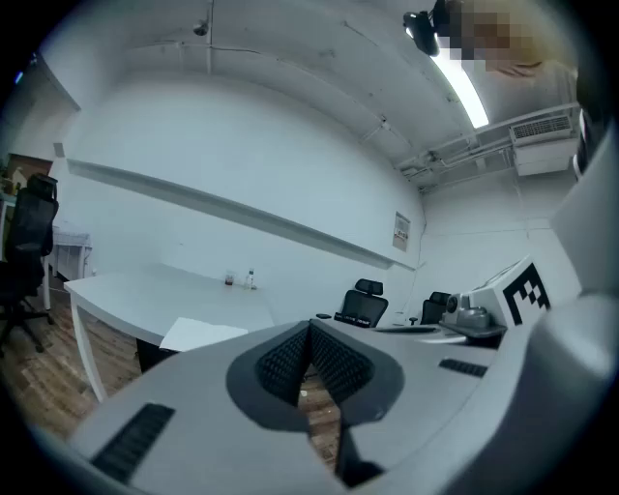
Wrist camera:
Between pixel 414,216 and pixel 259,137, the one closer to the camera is pixel 259,137.
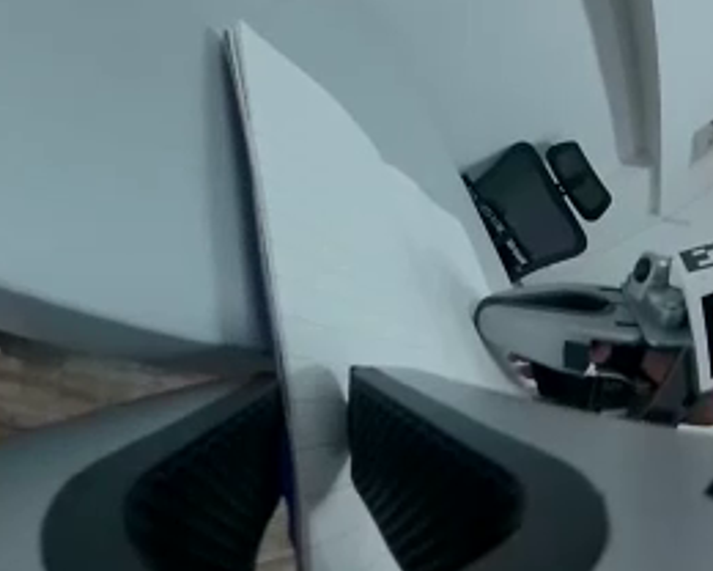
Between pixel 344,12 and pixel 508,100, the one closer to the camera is pixel 344,12.
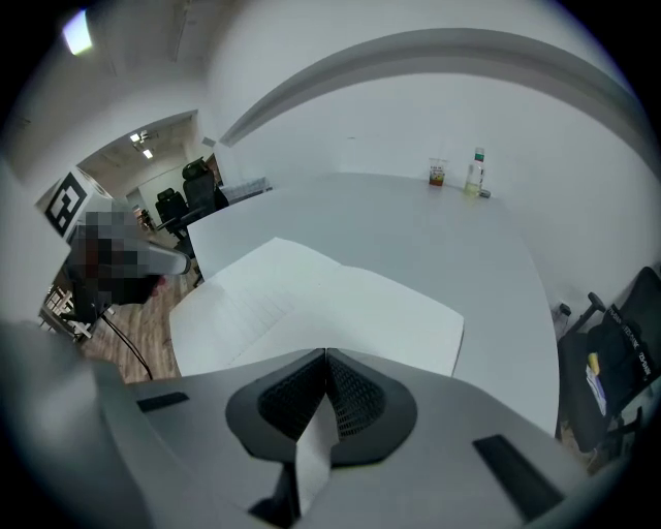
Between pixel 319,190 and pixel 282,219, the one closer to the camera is pixel 282,219.
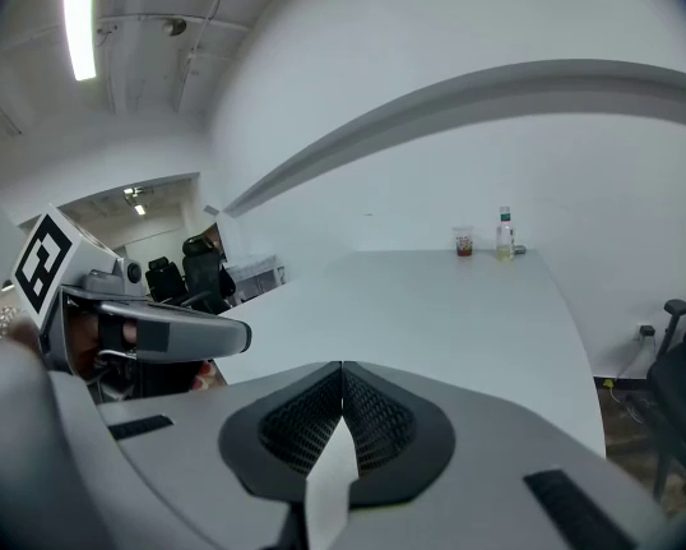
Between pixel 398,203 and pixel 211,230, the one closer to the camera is pixel 398,203.
